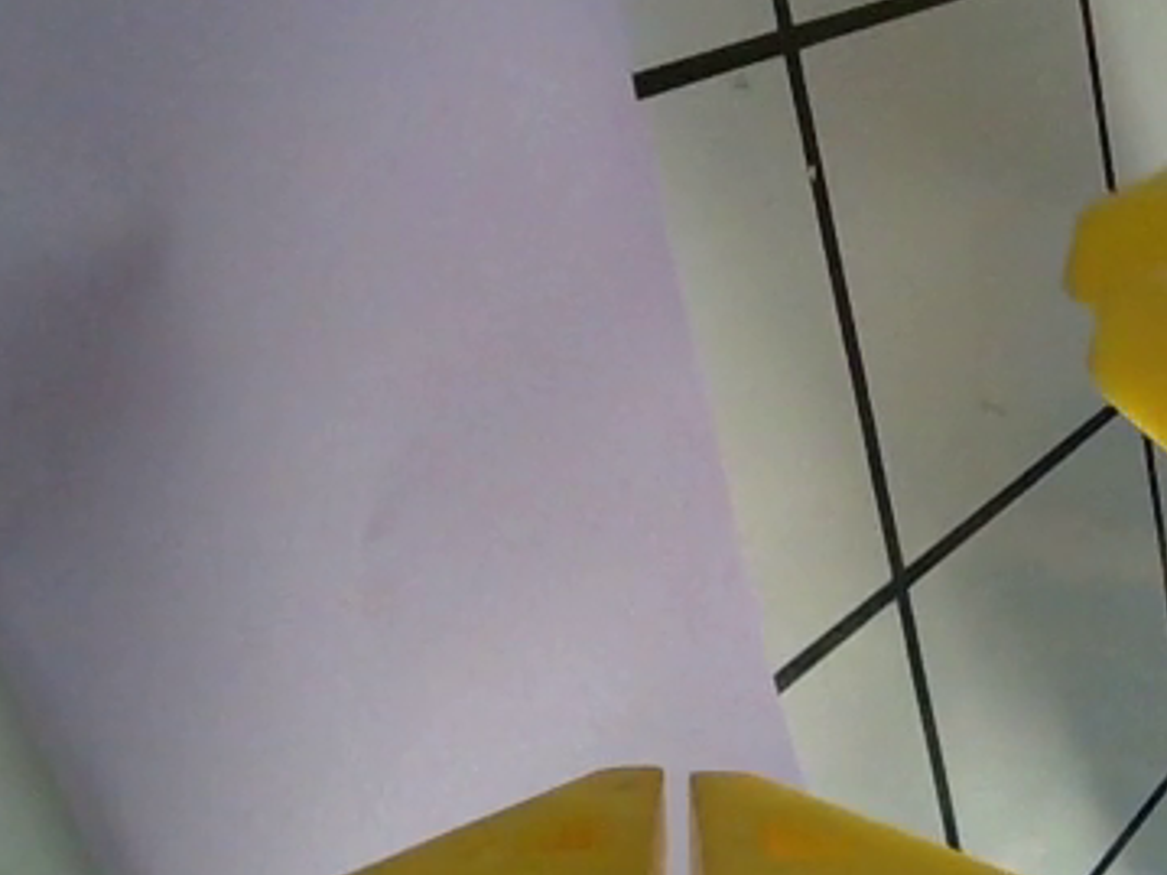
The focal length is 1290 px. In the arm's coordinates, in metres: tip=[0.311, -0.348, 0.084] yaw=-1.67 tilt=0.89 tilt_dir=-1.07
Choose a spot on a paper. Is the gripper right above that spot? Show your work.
Paper: pixel (216, 157)
Where the gripper would land: (206, 656)
Error right in the image ≈ 0.000 m
Error up in the image ≈ 0.056 m
Image right, in the arm's axes = (cos(yaw), sin(yaw)) = (cos(-1.67), sin(-1.67)) = (-0.099, -0.995)
Image up, in the arm's axes = (-sin(yaw), cos(yaw)) = (0.995, -0.099)
Move = error right × image right + error up × image up = 0.000 × (-0.099, -0.995) + 0.056 × (0.995, -0.099) = (0.056, -0.006) m
Goal = tip + move = (0.311, -0.348) + (0.056, -0.006) = (0.367, -0.354) m
Distance to move = √(0.056² + (-0.006)²) = 0.056 m
Lined up (within 0.02 m)? 0.056 ≥ 0.02, so no
